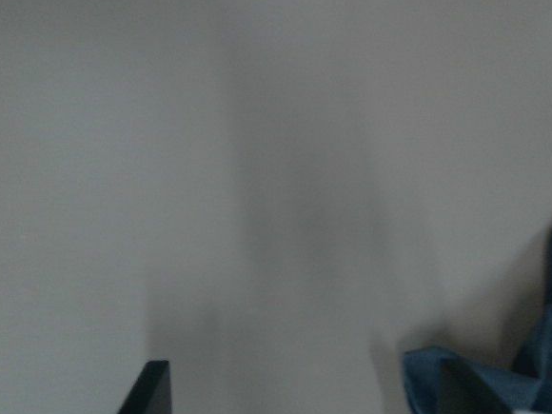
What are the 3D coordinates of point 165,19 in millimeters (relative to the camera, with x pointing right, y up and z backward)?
(-68, 115, -271)

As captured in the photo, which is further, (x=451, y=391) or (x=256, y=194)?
(x=256, y=194)

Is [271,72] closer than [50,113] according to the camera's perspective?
No

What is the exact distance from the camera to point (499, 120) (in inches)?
11.75

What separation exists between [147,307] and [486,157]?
227 mm

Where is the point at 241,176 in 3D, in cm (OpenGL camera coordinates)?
(-2.0, 1.8, -25.7)

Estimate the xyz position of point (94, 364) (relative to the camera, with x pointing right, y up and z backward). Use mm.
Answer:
(-91, -79, -220)

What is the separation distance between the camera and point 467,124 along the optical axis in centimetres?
29.4

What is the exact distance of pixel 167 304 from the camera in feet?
0.766

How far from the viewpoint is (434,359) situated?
0.241 m

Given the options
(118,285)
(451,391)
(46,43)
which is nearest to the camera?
(451,391)

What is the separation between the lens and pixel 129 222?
0.239m

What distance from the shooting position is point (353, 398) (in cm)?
24.1

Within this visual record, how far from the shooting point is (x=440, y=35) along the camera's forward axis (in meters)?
0.312

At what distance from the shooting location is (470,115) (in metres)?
0.296

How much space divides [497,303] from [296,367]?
125 millimetres

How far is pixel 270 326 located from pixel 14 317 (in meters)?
0.129

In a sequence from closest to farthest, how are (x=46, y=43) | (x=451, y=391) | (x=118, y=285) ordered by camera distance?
(x=451, y=391), (x=118, y=285), (x=46, y=43)

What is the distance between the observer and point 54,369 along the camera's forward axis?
0.216 metres

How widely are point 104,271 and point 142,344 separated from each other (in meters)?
0.042

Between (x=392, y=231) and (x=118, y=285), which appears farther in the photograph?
(x=392, y=231)

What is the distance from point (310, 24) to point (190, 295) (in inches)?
7.46

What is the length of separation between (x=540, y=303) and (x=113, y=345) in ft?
0.803
